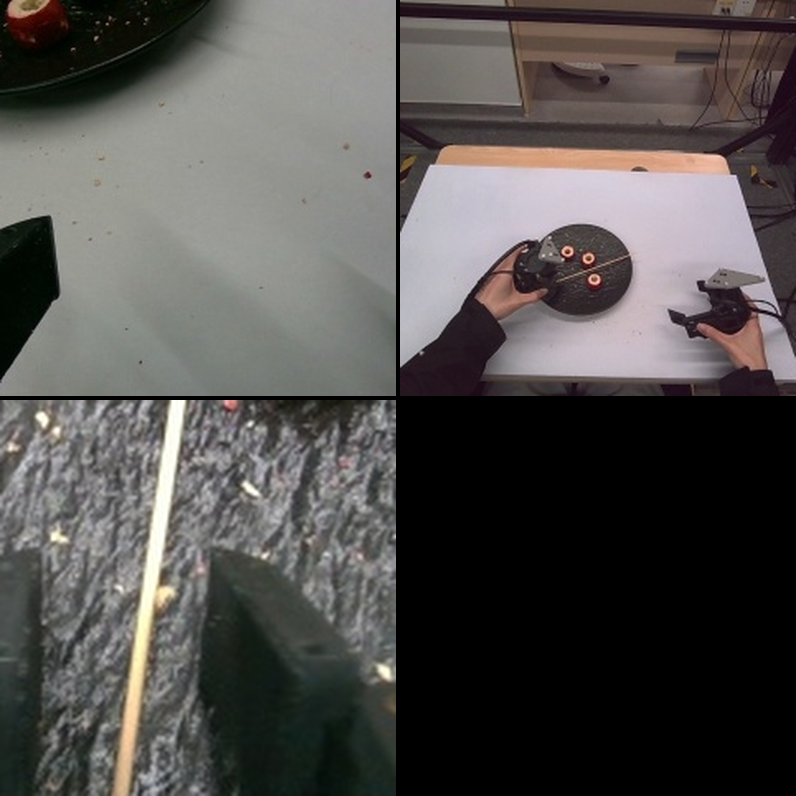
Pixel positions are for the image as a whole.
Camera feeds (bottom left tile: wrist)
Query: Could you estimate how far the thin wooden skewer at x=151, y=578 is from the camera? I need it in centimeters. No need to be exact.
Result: 12 cm
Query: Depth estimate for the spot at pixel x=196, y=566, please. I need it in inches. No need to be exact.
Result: 5 in
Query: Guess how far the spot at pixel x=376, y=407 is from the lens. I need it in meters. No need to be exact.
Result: 0.13 m
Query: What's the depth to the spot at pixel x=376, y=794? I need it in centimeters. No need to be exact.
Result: 7 cm
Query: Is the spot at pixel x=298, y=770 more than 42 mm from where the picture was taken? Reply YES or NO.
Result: YES
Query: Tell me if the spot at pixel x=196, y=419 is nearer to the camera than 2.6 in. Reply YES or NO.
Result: NO
